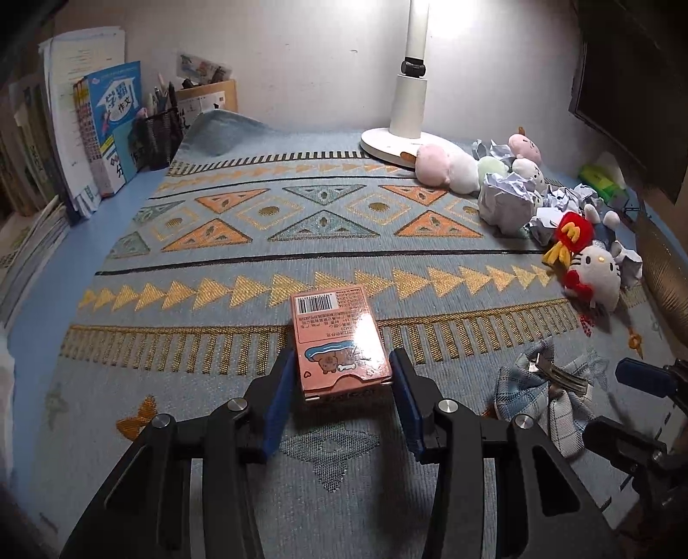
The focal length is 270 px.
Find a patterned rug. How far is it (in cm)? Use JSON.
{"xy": [256, 216], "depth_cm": 21.9}
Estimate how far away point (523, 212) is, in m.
0.181
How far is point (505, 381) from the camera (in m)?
0.112
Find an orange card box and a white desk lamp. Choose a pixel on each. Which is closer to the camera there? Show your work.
Orange card box: at (342, 357), depth ~ 11.1 cm
White desk lamp: at (385, 144), depth ~ 31.2 cm
Comparison: 11.1 < 31.2
Closer: orange card box
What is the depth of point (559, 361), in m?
0.128
